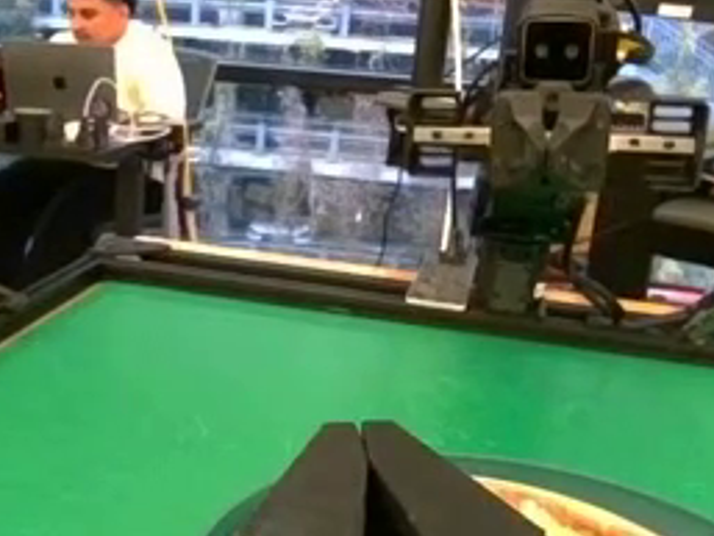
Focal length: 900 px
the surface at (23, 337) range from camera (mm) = 635
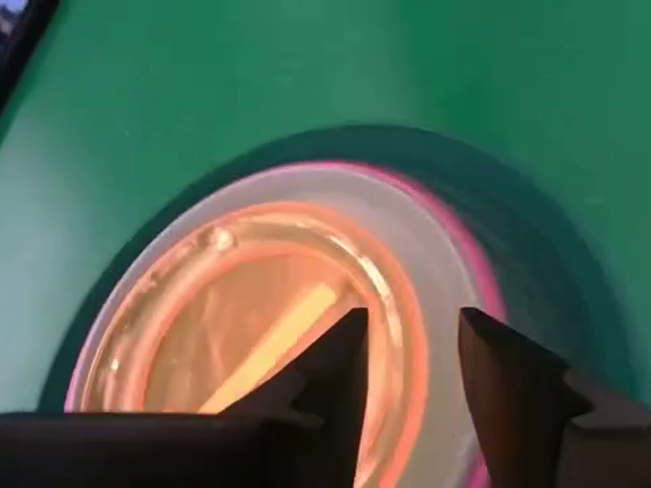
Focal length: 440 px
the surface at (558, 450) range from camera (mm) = 57
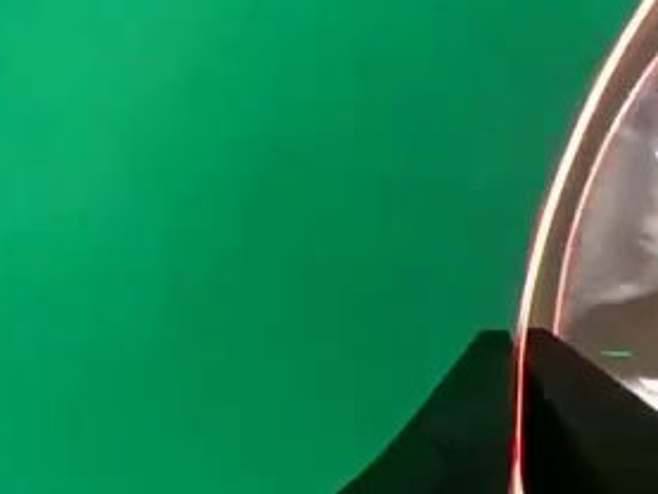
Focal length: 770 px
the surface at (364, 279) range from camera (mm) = 144
